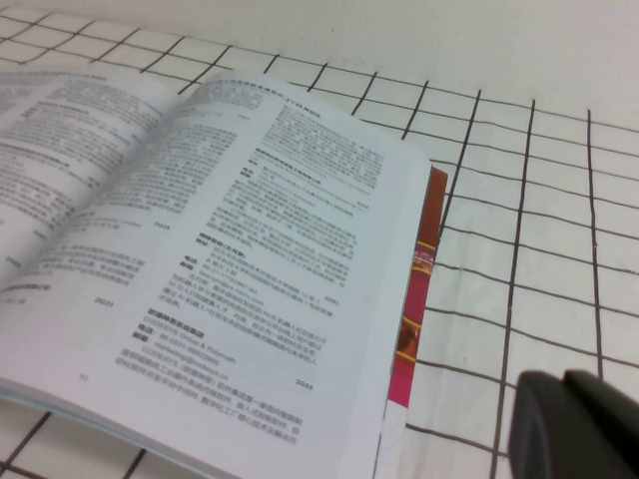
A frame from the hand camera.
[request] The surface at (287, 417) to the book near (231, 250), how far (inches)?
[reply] 4 inches
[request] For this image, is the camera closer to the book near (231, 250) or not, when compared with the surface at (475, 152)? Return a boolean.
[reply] true
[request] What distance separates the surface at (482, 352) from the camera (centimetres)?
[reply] 32 centimetres
